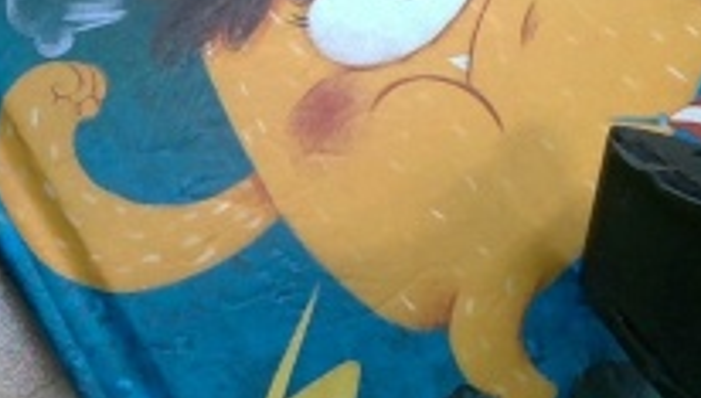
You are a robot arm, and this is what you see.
Query: camera to pixel column 420, row 56 distance pls
Give it in cm.
Result: 10.2
Query: Give me the range from the camera to pixel column 587, row 243. Give it in cm.
Result: 9.4
Query: Distance from pixel column 144, row 362 to pixel column 345, row 103 in cm?
Result: 4.1
Query: What's the distance between pixel column 539, row 253 and pixel column 539, row 86 in cm?
Result: 2.4
Query: Camera distance of pixel column 144, row 362 in cm?
Result: 8.0
Query: i need the depth for pixel column 539, row 86
Give it in cm.
Result: 10.7
Query: What's the z-distance of pixel column 614, row 222 from the camera in cm?
Result: 8.9
Query: What depth would a depth sensor at the camera report for pixel column 345, row 103 in cm?
Result: 9.6
